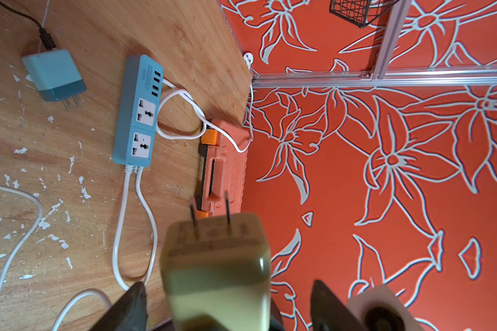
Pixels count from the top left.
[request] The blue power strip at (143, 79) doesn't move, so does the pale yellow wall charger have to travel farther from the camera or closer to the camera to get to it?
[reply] farther
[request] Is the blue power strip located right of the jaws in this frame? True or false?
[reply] false
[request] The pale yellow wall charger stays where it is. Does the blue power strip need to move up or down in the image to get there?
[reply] down
